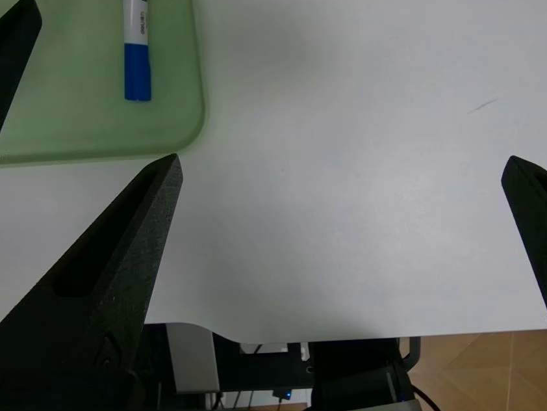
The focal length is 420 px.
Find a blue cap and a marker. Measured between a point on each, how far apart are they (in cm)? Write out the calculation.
Blue cap: at (137, 60), depth ≈ 28.7 cm
Marker: at (140, 87), depth ≈ 29.2 cm
Offset in the image plane ≈ 1.7 cm
Depth offset = 29.2 − 28.7 = 0.5 cm
Straight-line distance = √(offset in the image plane² + depth offset²) = √(1.7² + 0.5²) = 1.8 cm
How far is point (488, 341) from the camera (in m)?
1.192
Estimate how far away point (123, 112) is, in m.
0.310
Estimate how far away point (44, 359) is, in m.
0.061
